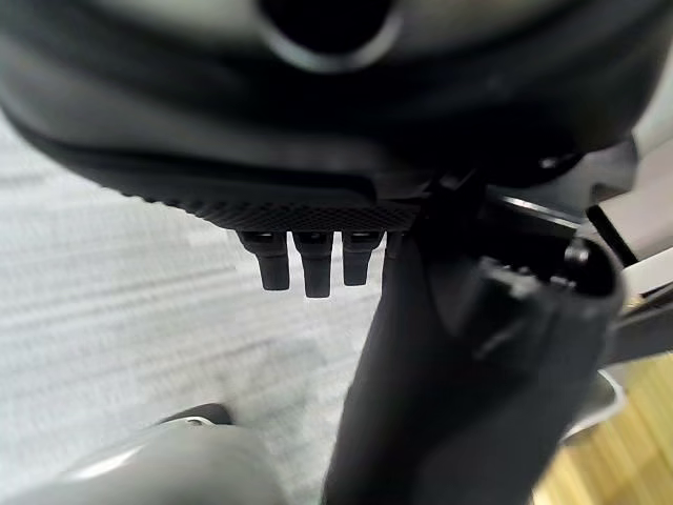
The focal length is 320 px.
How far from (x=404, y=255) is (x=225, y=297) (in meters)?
0.544

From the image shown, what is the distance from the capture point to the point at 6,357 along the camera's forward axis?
445 millimetres

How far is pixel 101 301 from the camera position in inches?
19.76

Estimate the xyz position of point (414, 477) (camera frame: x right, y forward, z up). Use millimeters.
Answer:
(12, 63, -42)

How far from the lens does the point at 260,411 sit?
20.08 inches

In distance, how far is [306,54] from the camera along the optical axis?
0.042m

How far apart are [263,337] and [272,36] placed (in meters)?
0.552

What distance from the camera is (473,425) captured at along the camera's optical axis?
2.21 inches

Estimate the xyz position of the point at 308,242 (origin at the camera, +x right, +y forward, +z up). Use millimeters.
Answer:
(-17, 124, 9)

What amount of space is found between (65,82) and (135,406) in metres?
0.559

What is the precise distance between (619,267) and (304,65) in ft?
0.209

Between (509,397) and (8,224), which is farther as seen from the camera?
(8,224)

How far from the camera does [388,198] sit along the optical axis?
6.9 centimetres

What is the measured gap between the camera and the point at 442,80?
1.75 inches

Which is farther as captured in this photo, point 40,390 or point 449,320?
point 40,390

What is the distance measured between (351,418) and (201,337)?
518mm

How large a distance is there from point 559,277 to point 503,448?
1.28 inches

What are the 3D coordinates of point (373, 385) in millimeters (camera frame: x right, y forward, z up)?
(5, 69, -26)

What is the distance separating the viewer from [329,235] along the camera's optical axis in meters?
0.117

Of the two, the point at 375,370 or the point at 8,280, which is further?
the point at 8,280

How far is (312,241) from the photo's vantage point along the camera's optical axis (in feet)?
0.403
